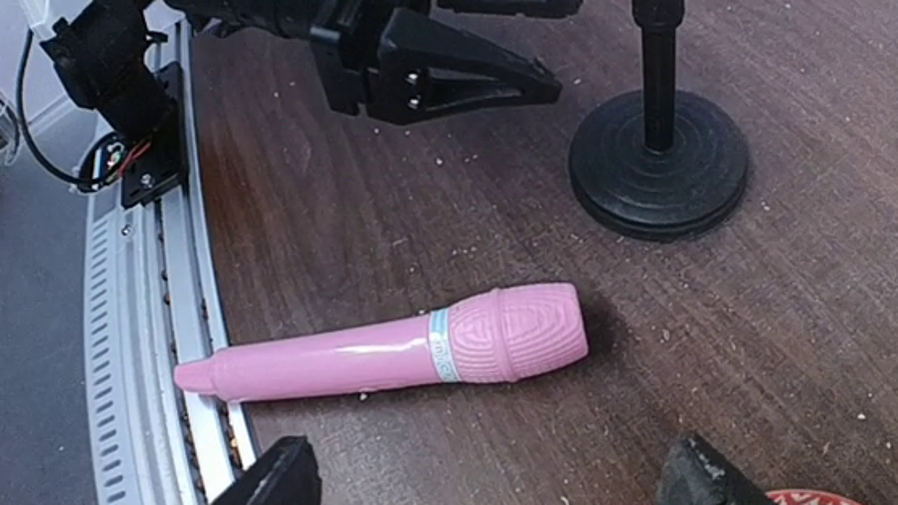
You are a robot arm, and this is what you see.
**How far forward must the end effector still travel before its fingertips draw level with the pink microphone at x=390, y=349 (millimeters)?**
Projected onto the approach axis, the distance from the fingertips to the pink microphone at x=390, y=349 comes to 130 mm.

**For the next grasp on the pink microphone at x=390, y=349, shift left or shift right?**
Aligning the TCP with the pink microphone at x=390, y=349 requires a shift to the left.

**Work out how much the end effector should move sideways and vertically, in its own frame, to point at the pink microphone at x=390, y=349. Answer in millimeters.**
In the gripper frame, pointing the fingers straight at the pink microphone at x=390, y=349 calls for a shift of 43 mm left and 87 mm down.

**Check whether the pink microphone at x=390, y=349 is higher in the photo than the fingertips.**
Yes.

